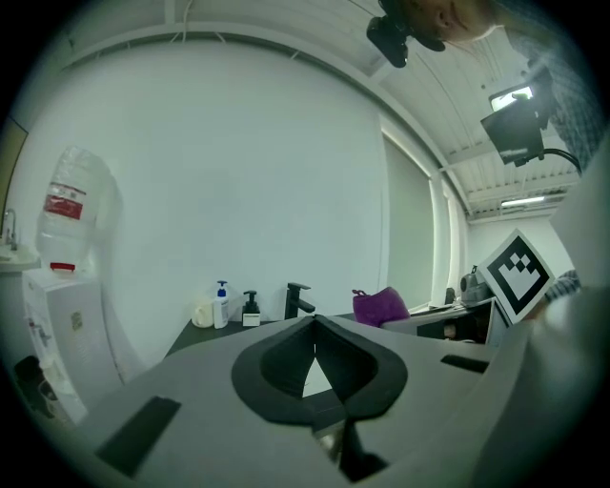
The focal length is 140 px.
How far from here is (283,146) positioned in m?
0.678

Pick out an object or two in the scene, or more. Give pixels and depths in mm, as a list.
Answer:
- blue-capped bottle (221,306): 489 mm

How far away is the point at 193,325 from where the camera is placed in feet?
1.490

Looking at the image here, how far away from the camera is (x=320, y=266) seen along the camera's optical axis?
2.444ft

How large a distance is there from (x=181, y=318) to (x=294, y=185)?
2.663 feet

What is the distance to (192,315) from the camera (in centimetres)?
46.3

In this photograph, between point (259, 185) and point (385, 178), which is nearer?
point (259, 185)

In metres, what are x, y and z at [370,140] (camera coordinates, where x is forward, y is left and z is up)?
(0.999, -0.522, 0.869)

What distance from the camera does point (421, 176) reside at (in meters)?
1.711

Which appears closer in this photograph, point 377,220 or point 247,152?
point 247,152

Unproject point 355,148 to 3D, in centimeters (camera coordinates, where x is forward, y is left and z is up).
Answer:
(91.2, -35.1, 70.4)

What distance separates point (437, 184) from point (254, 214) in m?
2.822

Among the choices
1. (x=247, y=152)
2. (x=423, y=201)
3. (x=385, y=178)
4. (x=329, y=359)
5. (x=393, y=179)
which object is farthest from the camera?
(x=423, y=201)

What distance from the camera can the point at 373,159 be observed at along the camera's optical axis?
988mm

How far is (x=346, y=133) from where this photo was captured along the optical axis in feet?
2.897

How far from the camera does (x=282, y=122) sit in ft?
2.228

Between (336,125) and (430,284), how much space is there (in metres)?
2.355

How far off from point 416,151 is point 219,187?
2.320m
